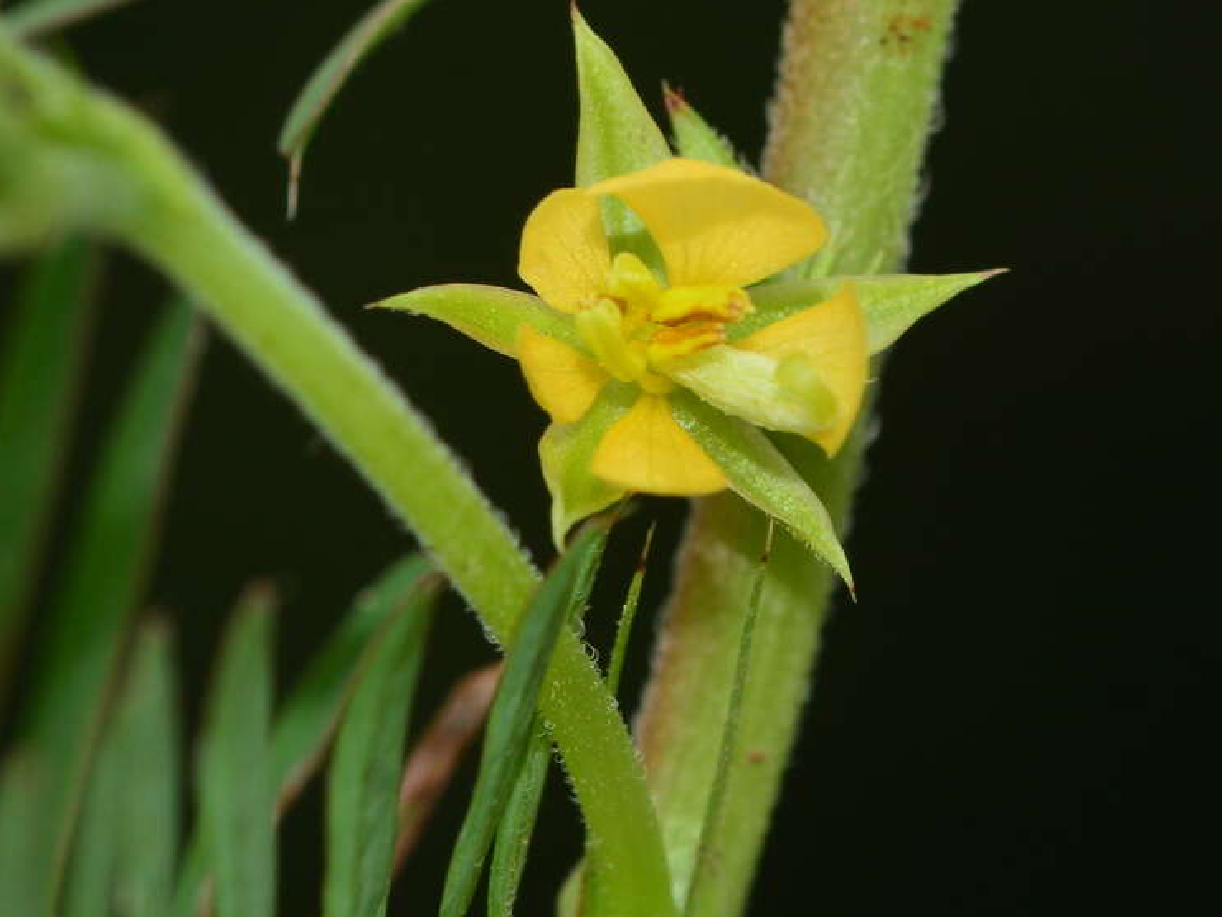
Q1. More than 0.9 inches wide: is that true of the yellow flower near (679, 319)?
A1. No.

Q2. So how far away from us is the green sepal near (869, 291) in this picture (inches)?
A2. About 3.8 inches from the camera.

